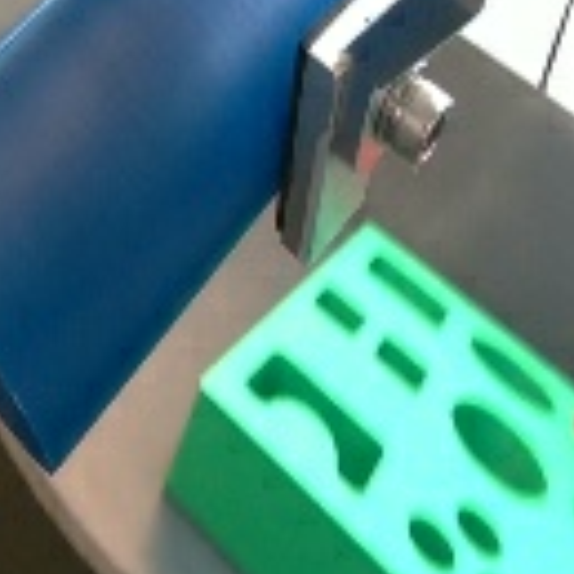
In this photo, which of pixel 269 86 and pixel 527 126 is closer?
pixel 269 86

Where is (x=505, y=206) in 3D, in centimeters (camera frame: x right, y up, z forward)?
(16.5, 4.7, 56.4)

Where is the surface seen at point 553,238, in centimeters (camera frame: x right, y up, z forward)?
(19.6, 2.8, 55.2)

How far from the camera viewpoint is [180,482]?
318mm

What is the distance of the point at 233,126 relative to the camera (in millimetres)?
125

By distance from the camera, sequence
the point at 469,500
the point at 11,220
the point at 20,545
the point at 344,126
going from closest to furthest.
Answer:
the point at 11,220 < the point at 344,126 < the point at 20,545 < the point at 469,500

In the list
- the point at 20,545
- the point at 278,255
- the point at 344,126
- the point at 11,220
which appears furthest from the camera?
the point at 278,255

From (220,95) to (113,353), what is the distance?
0.039 meters

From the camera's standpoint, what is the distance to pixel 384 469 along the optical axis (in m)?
0.323

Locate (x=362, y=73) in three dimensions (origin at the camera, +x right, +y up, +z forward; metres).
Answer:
(0.013, 0.027, 0.120)

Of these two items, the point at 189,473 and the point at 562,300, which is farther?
the point at 562,300

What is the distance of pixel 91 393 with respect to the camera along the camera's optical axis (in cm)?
11.8

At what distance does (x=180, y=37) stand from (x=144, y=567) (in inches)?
8.39

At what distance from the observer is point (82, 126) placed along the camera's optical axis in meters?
0.112

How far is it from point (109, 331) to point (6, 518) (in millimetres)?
137

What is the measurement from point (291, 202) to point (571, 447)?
12.99 inches

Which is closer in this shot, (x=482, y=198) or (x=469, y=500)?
(x=469, y=500)

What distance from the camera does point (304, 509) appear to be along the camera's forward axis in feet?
0.961

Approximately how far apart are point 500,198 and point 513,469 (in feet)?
0.684

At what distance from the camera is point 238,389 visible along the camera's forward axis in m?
0.311

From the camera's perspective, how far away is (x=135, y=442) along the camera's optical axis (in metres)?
0.334

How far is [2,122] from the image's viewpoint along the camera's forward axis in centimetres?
11.1
